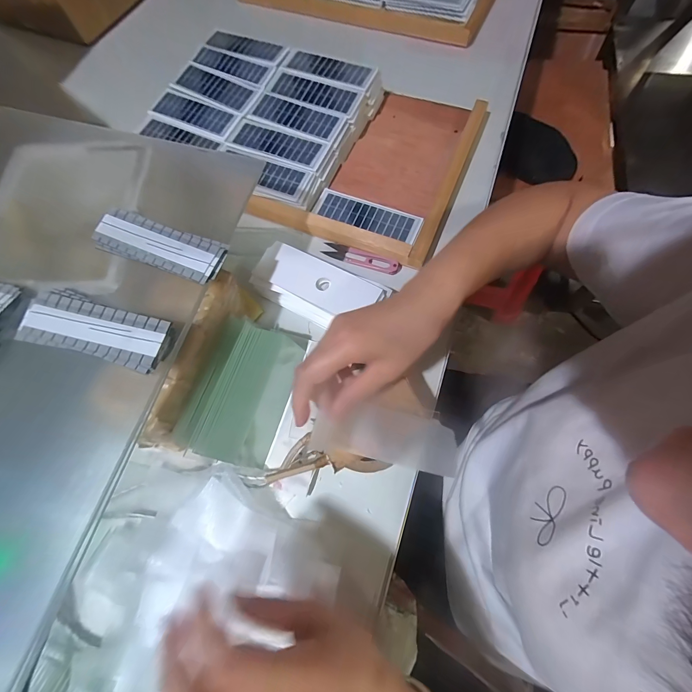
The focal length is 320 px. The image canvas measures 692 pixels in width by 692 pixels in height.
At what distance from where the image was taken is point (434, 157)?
46.4 centimetres

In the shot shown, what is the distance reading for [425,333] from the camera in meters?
0.246

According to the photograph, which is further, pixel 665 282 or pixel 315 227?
pixel 315 227

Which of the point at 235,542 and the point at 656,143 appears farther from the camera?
the point at 656,143

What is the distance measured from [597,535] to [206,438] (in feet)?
1.098

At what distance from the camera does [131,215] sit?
31.1cm

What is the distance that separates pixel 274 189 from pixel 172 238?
0.179 m

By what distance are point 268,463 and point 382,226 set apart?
0.320m

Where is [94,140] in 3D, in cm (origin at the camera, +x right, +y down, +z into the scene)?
(-27.7, -22.7, 35.4)

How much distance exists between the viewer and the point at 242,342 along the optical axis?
0.360m

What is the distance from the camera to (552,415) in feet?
0.954

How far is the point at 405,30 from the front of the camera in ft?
1.885

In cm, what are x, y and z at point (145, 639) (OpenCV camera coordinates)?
(-16.4, 24.1, 26.4)

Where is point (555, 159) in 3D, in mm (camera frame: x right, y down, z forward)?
(457, -406, 699)

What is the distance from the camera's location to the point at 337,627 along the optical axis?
8.68 inches

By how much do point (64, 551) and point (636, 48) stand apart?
1762 mm

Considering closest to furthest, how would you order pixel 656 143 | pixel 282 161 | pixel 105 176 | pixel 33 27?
1. pixel 105 176
2. pixel 282 161
3. pixel 33 27
4. pixel 656 143

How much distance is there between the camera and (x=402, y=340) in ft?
0.791

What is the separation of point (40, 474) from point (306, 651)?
0.257 metres

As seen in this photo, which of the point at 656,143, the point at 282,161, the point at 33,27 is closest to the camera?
the point at 282,161

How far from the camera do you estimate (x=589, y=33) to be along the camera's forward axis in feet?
3.259

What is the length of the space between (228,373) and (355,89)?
44.4 cm
